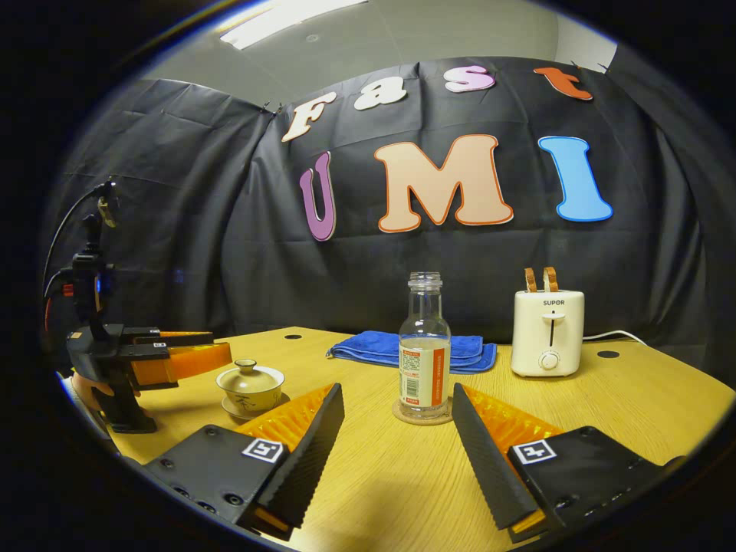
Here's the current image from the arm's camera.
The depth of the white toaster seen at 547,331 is 10.8 in.
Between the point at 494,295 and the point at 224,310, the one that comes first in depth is the point at 494,295.
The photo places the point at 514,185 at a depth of 17.9 in.
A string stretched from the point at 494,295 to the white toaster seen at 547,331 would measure 8.9 in.
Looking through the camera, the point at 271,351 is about 20.9 in away.
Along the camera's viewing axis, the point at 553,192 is 16.1 in out.
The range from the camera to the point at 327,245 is 28.7 in.
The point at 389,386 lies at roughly 13.5 in from the camera.
